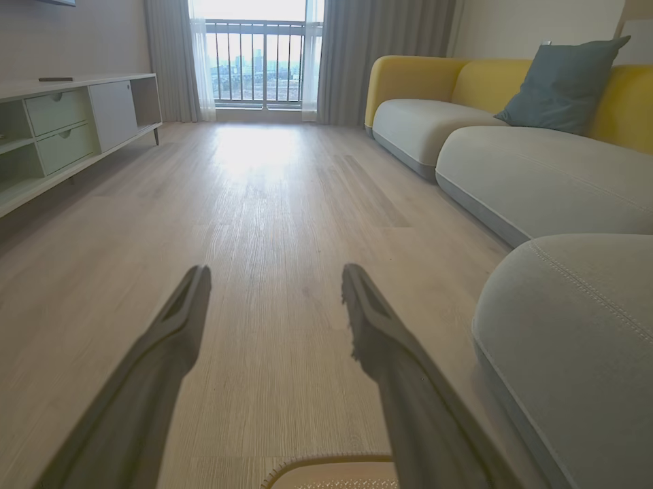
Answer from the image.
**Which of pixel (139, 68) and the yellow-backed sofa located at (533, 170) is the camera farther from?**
Pixel (139, 68) is further away.

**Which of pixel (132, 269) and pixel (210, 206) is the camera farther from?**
Pixel (210, 206) is further away.

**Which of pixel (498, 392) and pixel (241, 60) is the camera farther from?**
Pixel (241, 60) is further away.

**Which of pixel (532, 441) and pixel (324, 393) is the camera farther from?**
Pixel (324, 393) is further away.

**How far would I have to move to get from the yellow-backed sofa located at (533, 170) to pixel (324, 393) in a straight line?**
About 95.6 cm apart.

